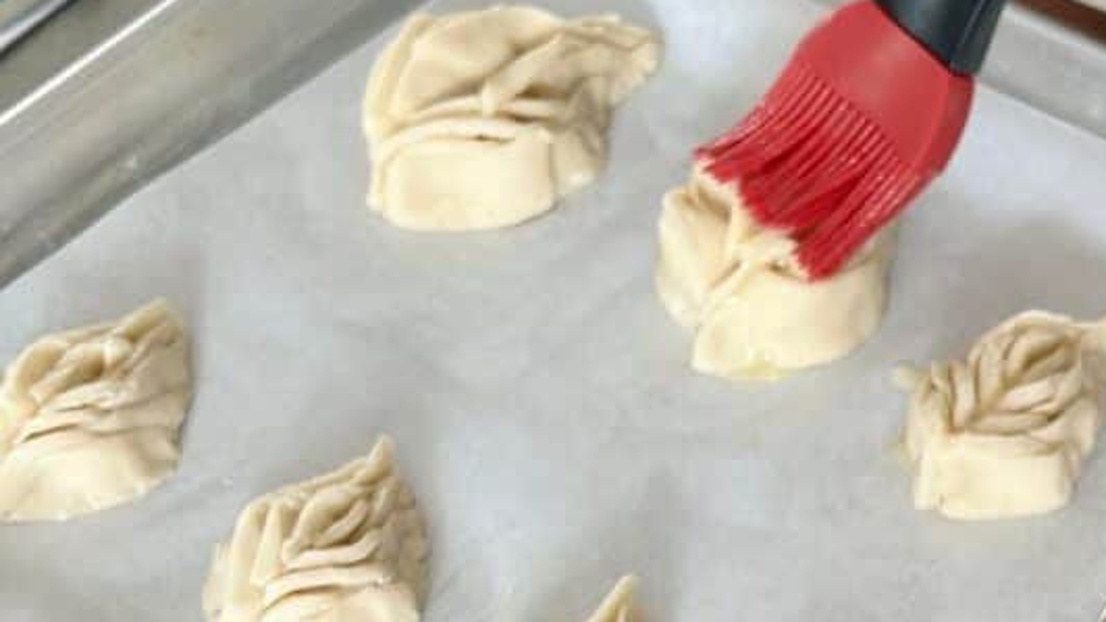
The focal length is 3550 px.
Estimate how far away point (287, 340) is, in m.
0.765
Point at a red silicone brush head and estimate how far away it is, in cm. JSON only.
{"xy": [845, 134], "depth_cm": 72.3}
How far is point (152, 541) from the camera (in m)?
0.736
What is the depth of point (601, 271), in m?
0.774
